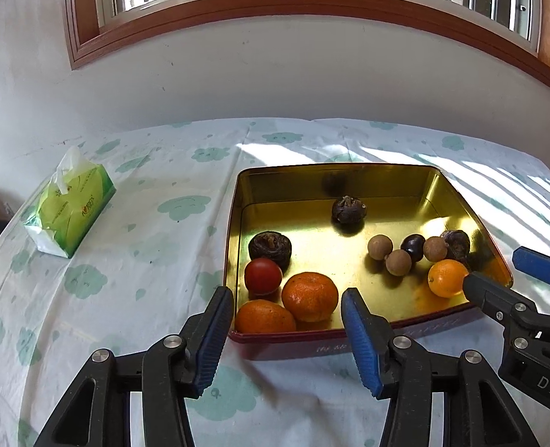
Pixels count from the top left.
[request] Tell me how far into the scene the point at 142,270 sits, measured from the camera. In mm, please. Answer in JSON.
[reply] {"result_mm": 233}
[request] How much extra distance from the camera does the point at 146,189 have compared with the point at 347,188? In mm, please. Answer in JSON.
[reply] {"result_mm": 52}
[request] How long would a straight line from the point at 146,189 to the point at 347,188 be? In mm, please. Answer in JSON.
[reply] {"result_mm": 275}
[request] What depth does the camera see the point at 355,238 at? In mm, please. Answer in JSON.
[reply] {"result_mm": 250}
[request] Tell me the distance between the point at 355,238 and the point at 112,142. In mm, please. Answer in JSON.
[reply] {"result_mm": 550}
